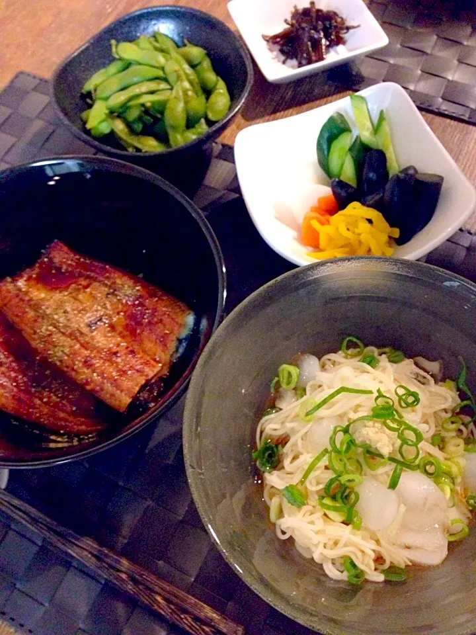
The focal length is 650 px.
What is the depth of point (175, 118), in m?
0.426
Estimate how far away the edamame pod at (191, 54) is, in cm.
45.9
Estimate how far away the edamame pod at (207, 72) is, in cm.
45.4
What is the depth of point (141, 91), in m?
0.436
